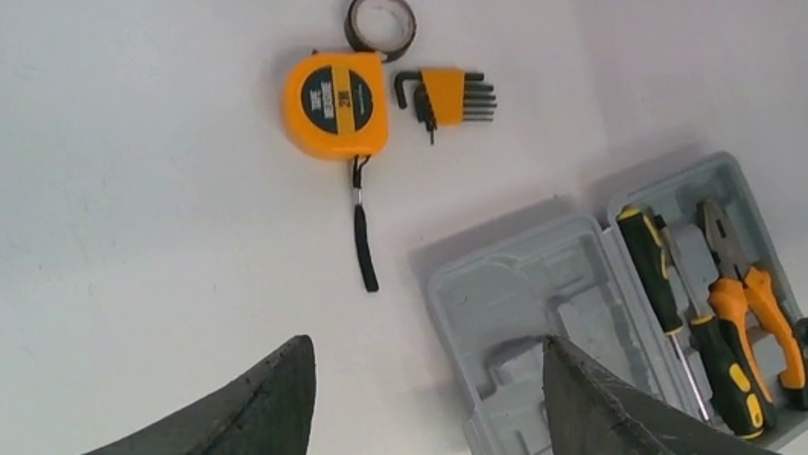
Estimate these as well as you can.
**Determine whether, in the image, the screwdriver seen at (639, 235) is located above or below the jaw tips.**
Above.

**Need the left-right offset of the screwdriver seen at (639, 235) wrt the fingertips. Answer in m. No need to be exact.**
0.13 metres right.

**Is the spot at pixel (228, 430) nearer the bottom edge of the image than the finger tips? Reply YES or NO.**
YES.

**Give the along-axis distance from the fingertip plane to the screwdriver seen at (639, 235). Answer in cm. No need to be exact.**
18 centimetres.

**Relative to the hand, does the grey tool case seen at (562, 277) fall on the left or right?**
Right.

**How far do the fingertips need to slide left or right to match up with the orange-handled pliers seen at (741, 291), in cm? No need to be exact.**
21 centimetres right.

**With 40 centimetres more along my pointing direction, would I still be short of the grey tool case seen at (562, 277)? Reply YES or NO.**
NO.

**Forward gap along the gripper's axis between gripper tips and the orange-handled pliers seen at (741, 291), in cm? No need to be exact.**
16 centimetres.

